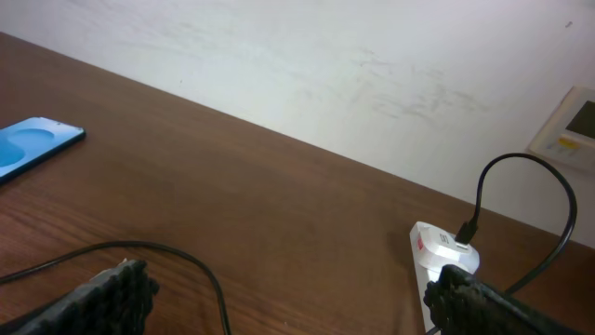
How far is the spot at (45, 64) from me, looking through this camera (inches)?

23.4 in

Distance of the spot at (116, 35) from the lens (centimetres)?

62.3 cm

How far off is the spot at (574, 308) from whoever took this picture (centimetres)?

41.4 cm

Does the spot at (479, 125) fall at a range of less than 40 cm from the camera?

no

